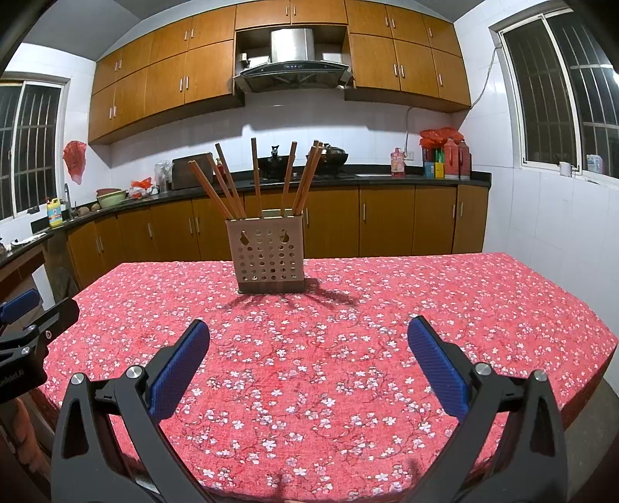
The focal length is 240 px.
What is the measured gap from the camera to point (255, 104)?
1777 millimetres

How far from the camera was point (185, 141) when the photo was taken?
1.835 m

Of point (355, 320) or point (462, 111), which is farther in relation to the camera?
point (462, 111)

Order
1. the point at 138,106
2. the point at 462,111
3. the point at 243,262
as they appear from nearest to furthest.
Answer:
the point at 243,262
the point at 138,106
the point at 462,111

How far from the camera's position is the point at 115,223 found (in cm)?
145.3

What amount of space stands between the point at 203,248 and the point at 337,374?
155.7 cm

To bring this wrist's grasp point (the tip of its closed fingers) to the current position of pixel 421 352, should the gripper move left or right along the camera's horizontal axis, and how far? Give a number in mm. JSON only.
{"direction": "right", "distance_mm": 52}

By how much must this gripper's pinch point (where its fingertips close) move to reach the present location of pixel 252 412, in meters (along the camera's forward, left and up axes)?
(0.068, 0.059, -0.126)

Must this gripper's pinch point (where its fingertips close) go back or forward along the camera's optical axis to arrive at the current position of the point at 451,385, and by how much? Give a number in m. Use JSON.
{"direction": "back", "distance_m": 0.063}

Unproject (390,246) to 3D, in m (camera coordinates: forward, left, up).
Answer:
(1.647, -0.583, 0.037)

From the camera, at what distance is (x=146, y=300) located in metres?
0.398

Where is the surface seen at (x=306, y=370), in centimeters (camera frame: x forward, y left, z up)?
(25.5, 0.3, -13.9)

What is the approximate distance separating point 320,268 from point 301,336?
0.231 meters

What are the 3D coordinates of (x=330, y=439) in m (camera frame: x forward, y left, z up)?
(0.167, -0.020, -0.171)

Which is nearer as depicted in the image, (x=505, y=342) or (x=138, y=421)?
(x=138, y=421)

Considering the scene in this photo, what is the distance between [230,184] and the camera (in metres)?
0.351

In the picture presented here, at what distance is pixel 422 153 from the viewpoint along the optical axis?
1.945m

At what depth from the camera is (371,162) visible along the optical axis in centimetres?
198.1

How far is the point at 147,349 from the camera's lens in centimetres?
26.9

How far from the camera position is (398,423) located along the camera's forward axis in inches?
6.87

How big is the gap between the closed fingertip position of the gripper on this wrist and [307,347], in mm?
187

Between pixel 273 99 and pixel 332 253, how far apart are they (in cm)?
142.7

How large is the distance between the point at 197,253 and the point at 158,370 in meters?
1.699

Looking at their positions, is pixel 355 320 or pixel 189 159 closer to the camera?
pixel 355 320

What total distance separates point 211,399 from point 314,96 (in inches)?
86.05

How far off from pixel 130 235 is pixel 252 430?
1.938 m

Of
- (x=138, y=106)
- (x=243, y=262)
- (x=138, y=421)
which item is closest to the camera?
(x=138, y=421)
